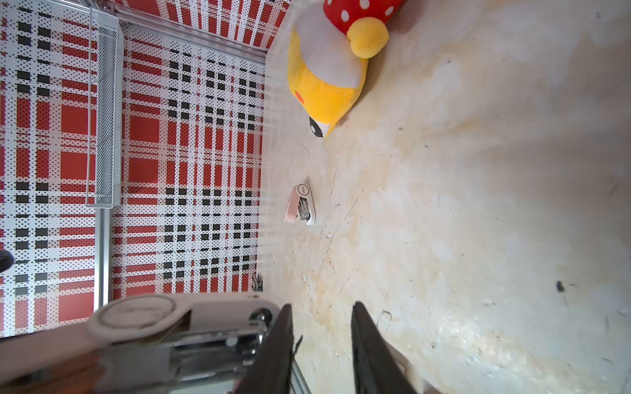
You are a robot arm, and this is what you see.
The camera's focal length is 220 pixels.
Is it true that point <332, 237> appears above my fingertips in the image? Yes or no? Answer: yes
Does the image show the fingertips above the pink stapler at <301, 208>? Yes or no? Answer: no
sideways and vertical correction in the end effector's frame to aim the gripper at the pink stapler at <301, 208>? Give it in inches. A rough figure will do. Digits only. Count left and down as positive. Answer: [1, 4]
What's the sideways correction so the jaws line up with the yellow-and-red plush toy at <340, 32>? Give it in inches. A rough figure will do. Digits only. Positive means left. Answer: -1
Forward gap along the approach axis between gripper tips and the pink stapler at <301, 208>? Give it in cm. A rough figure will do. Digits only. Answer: 25
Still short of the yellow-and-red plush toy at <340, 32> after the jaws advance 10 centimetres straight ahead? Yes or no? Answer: yes
